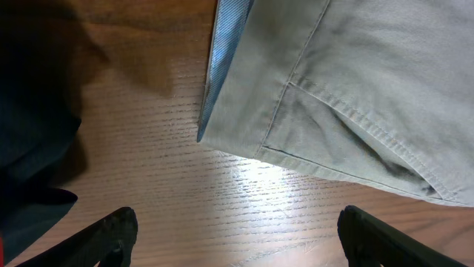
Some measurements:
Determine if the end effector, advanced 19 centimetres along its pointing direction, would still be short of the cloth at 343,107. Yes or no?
No
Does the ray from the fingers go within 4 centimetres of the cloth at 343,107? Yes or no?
No
